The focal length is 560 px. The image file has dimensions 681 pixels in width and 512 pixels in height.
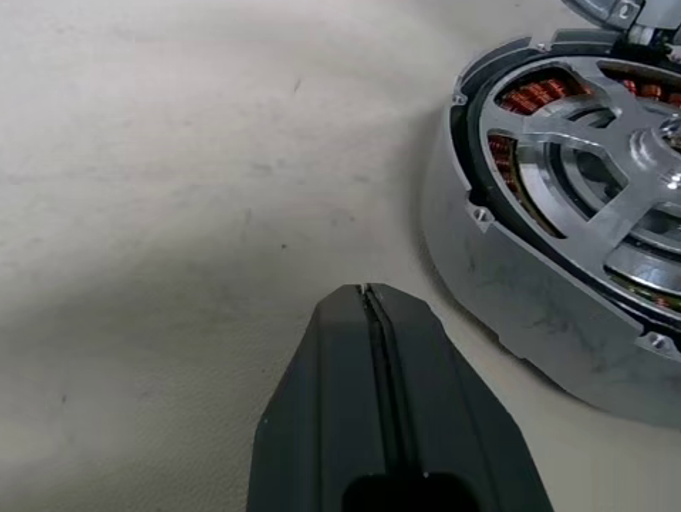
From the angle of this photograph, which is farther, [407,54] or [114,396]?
[407,54]

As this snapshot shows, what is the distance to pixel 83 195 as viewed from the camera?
129 mm

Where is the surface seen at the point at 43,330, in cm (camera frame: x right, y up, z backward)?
(-5.8, -1.5, -10.6)

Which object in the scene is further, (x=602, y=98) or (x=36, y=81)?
(x=36, y=81)

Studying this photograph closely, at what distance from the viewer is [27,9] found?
176 mm

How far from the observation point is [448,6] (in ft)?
0.651

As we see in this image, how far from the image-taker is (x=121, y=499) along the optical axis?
0.088 m

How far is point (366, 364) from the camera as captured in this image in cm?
7.1

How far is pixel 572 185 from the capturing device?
4.36 inches

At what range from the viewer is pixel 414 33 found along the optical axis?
0.605 feet

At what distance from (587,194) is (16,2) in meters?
0.184

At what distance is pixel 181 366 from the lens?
0.104 m

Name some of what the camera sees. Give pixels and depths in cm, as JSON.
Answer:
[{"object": "motor housing", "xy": [602, 253], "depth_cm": 9.9}]

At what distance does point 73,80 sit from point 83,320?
83 mm

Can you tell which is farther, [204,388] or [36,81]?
[36,81]

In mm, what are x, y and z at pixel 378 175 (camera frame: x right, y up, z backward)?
(9, 20, -141)
